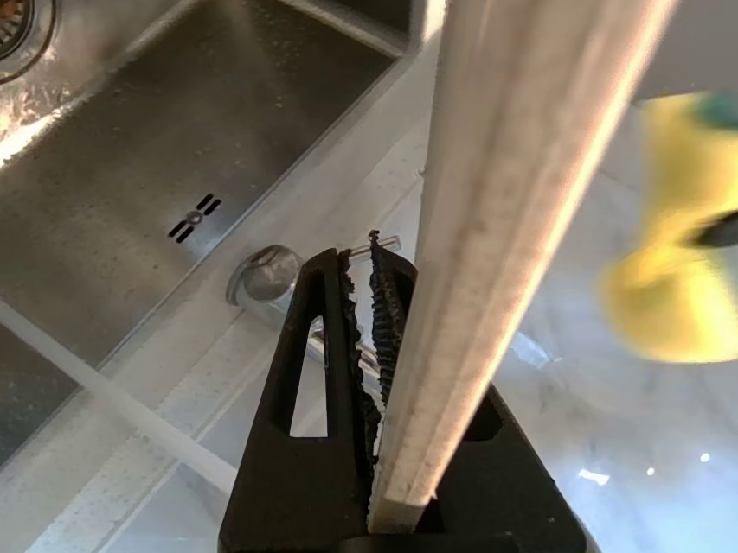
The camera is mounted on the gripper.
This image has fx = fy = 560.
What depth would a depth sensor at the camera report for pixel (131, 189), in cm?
Around 44.4 centimetres.
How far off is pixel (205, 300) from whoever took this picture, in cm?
Around 43.3 centimetres.
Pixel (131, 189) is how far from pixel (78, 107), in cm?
Around 10.0 centimetres.
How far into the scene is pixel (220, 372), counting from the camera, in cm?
Around 47.3 centimetres.
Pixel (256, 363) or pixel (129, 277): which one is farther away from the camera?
Pixel (256, 363).
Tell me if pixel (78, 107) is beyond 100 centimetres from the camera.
Nope.
